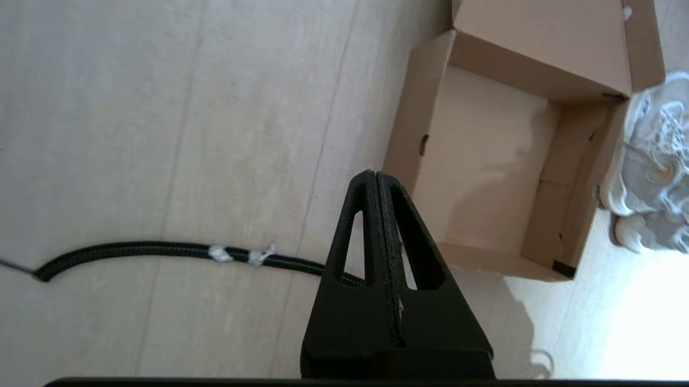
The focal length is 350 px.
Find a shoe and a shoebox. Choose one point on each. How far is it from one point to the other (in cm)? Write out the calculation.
Shoe: at (654, 231), depth ~ 67.4 cm
Shoebox: at (522, 81), depth ~ 57.4 cm
Gap across the image ~ 40.3 cm
Depth gap = 67.4 - 57.4 = 10.0 cm
Distance = sqrt(gap across the image**2 + depth gap**2) = sqrt(40.3**2 + 10.0**2) = 41.5 cm
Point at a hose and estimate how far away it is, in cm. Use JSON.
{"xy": [152, 248], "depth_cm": 48.7}
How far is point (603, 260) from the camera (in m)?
0.76
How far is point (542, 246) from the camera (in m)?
0.63
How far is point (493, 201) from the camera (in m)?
0.64
